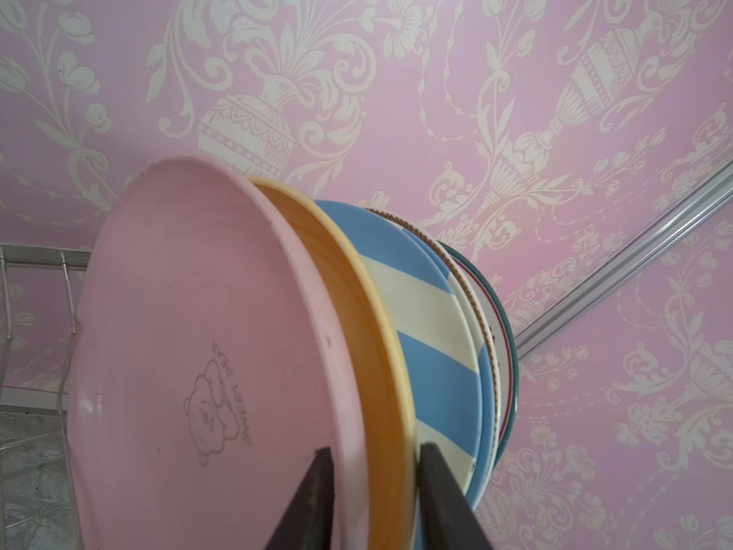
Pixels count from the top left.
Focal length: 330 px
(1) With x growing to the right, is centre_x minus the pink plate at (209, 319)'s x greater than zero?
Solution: Yes.
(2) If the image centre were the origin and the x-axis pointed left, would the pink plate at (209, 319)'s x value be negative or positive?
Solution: Positive.
